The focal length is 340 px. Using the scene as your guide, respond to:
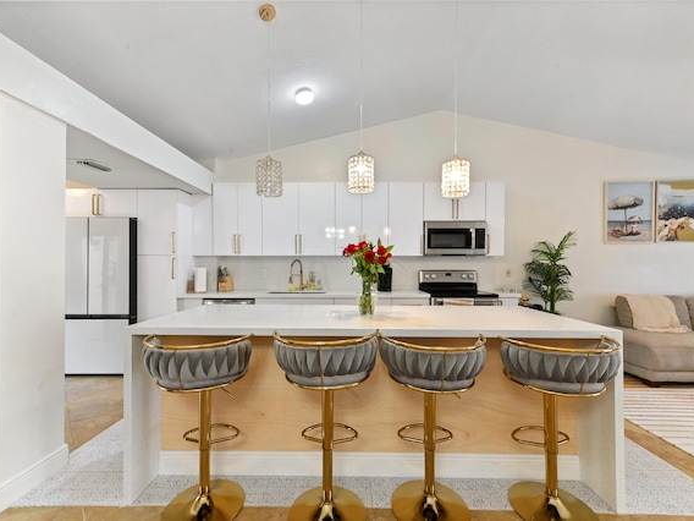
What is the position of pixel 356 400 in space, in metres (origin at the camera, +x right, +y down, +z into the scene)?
(0.05, 0.84, 2.03)

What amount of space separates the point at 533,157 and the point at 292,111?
3128 millimetres

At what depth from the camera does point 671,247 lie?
14.2ft

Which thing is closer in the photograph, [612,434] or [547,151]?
[612,434]

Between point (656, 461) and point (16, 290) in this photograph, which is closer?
point (16, 290)

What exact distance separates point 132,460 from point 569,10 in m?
4.12

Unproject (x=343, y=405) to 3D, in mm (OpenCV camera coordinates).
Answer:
(-19, 871, 2033)

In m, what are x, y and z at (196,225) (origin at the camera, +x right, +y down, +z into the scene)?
(-1.86, -0.43, 4.15)

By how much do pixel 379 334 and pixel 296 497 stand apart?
40.3 inches

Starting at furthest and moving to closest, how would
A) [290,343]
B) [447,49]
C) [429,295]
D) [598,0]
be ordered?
1. [429,295]
2. [447,49]
3. [598,0]
4. [290,343]

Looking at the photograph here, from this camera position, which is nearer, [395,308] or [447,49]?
[395,308]

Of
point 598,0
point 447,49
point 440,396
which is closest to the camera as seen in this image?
point 440,396

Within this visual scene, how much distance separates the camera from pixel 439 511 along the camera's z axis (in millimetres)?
1647

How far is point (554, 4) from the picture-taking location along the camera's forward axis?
8.17ft

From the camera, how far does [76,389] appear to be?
3269mm

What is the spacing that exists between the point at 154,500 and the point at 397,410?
1419 millimetres

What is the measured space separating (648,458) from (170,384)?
9.61ft

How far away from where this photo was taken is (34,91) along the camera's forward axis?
1.80 meters

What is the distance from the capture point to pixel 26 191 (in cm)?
184

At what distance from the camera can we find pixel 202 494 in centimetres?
170

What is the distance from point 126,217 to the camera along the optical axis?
3.65 meters

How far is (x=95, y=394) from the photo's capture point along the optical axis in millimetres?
3177

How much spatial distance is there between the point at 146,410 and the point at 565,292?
454cm
